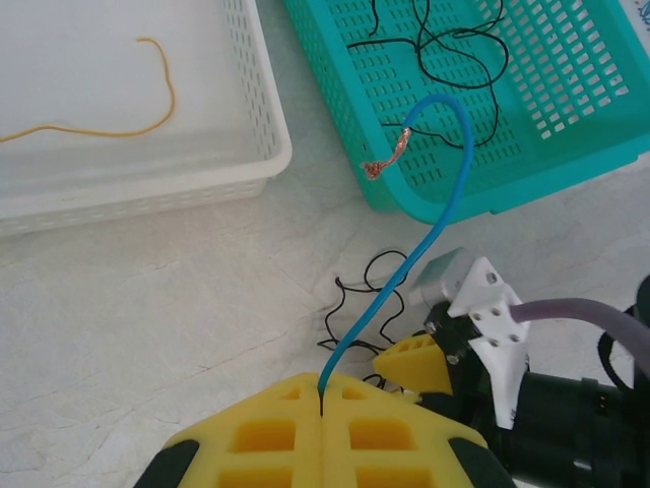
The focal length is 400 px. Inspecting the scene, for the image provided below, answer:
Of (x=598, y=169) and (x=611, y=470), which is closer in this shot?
(x=611, y=470)

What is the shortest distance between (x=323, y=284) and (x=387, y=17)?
0.271m

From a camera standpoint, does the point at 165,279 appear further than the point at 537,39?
No

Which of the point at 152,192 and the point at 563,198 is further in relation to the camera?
the point at 563,198

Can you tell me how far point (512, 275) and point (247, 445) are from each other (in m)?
0.347

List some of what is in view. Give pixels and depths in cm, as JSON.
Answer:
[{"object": "teal basket", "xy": [418, 43], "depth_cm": 38.3}]

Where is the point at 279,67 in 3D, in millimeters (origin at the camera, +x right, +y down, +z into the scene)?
(-35, -157, 351)

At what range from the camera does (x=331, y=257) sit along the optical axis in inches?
12.71

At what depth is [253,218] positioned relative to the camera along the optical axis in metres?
0.314

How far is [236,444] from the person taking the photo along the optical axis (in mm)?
66

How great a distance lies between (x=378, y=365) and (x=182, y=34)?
30.9 centimetres

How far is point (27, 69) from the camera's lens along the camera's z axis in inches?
11.57

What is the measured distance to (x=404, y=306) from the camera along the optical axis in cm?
32.9

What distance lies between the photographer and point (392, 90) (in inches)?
14.62

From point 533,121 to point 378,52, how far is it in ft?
0.549

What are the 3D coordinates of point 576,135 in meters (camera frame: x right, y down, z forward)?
(0.233, -0.099, 0.358)

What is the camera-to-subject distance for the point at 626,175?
16.77 inches

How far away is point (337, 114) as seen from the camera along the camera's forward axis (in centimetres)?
31.8
